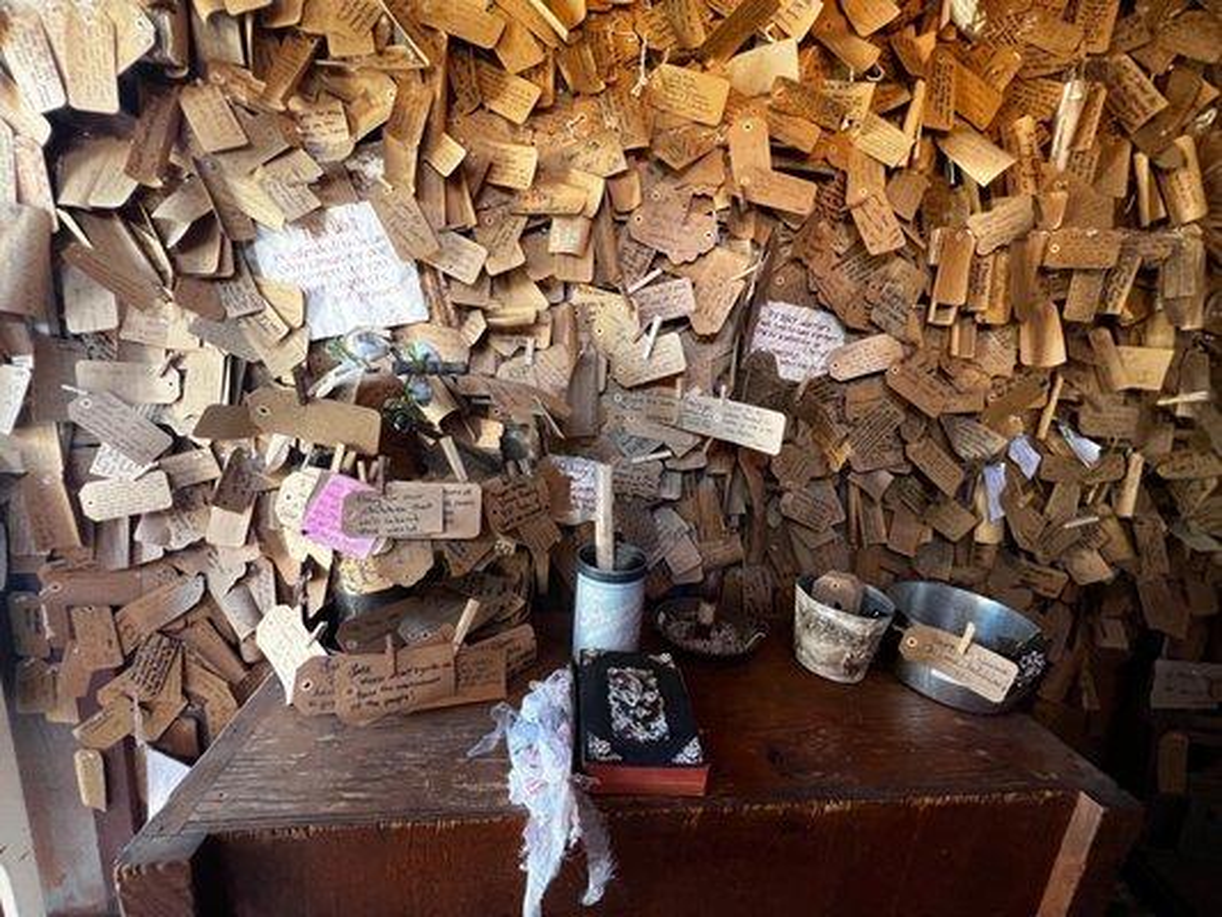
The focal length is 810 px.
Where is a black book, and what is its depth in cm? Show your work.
Pixel: (638, 725)
Edge pixels: (594, 649), (672, 794)
Size in the image = sqrt((672 - 594)^2 + (794 - 649)^2) = 165 px
Physical size: about 18.5 cm
Depth = focal length * physical size / size in the image = 810 * 18.5 / 165 = 90.8 cm
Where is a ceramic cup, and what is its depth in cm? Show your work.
Pixel: (608, 601)
Edge pixels: (599, 647), (620, 544)
Size in the image = sqrt((620 - 599)^2 + (647 - 544)^2) = 105 px
Physical size: about 13.6 cm
Depth = focal length * physical size / size in the image = 810 * 13.6 / 105 = 104.9 cm
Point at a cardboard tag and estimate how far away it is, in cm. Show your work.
Pixel: (315, 420)
Edge pixels: (248, 402), (379, 434)
Size in the image = sqrt((379 - 248)^2 + (434 - 402)^2) = 135 px
Physical size: about 15.3 cm
Depth = focal length * physical size / size in the image = 810 * 15.3 / 135 = 91.8 cm
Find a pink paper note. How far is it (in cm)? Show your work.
Pixel: (333, 516)
Edge pixels: (329, 477), (342, 553)
Size in the image = sqrt((342 - 329)^2 + (553 - 477)^2) = 77 px
Physical size: about 8.8 cm
Depth = focal length * physical size / size in the image = 810 * 8.8 / 77 = 92.6 cm
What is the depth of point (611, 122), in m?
1.114
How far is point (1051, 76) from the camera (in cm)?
120.3
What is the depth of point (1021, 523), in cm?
136.1
